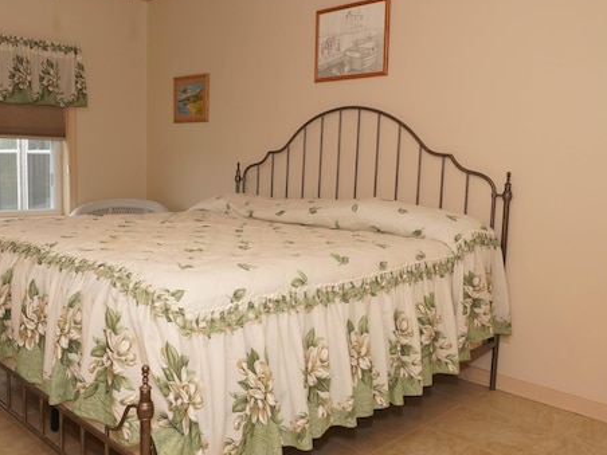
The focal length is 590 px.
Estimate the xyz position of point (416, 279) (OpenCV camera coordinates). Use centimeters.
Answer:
(45, 21, 238)

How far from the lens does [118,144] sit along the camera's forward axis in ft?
15.5

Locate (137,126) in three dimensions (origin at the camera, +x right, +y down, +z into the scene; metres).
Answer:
(-1.40, -0.85, 4.86)

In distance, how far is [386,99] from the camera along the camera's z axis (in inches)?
132

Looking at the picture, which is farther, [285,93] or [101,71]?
[101,71]

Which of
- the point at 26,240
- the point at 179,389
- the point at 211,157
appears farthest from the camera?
the point at 211,157

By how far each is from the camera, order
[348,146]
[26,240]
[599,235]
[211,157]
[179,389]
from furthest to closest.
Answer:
[211,157], [348,146], [599,235], [26,240], [179,389]

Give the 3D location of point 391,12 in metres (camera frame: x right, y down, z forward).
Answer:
(0.48, -1.19, 3.29)

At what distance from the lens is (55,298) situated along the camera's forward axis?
74.7 inches

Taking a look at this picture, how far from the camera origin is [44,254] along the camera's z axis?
2052 millimetres

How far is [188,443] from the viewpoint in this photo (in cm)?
152

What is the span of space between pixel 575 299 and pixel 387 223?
91 centimetres

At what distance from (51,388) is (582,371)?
2288 mm

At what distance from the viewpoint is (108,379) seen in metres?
1.70

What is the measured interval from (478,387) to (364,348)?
4.20ft

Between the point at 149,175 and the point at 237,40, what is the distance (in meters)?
1.46

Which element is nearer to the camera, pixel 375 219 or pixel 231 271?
pixel 231 271

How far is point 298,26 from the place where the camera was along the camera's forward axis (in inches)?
148

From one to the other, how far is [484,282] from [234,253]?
1274 mm

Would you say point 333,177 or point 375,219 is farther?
point 333,177

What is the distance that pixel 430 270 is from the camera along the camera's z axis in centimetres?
246

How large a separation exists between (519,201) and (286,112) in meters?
1.61

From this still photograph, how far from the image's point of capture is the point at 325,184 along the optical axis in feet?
12.0
